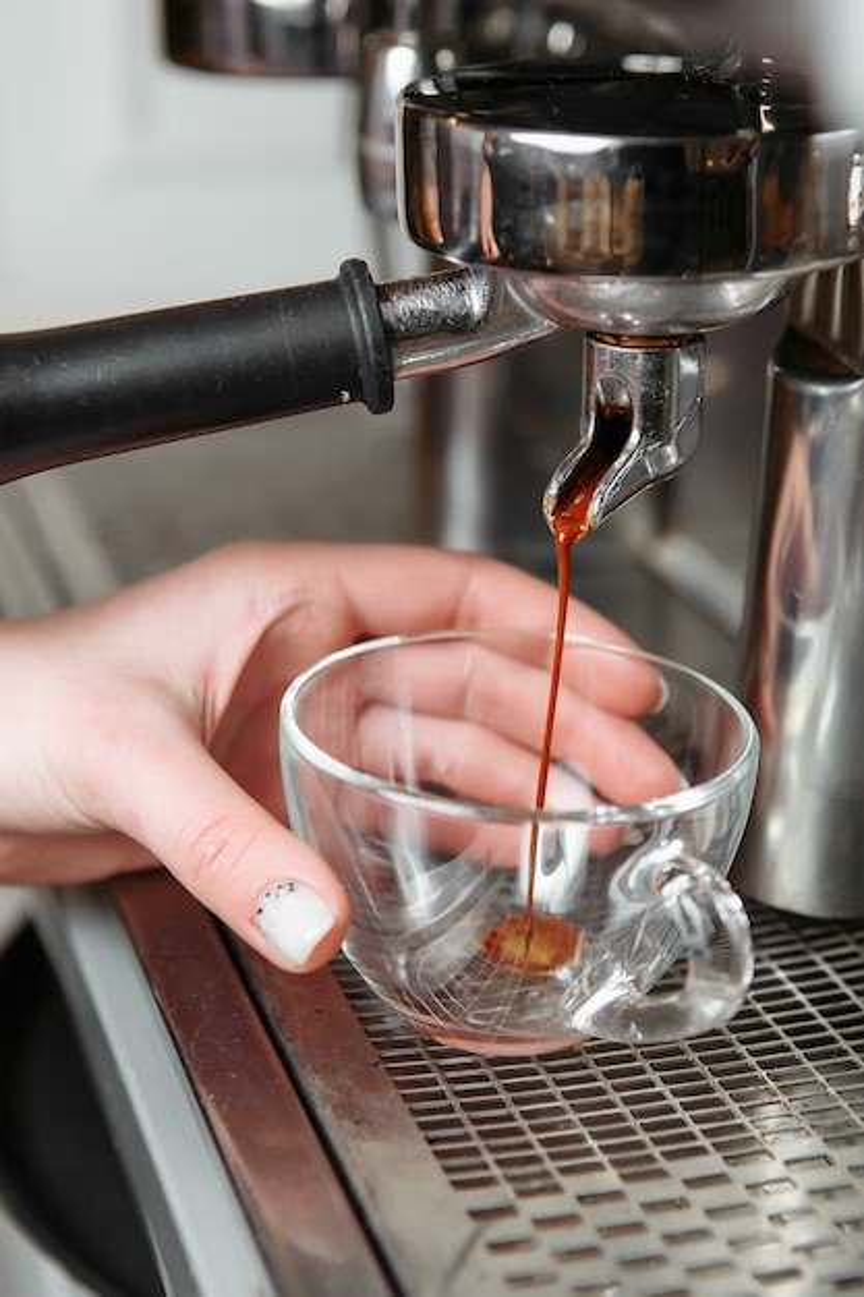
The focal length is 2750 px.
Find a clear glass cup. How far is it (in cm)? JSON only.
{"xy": [512, 865], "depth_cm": 42.8}
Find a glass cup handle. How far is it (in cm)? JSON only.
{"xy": [697, 945], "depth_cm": 40.2}
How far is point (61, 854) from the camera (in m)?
0.504
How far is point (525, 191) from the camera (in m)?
0.390
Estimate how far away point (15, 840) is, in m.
0.499
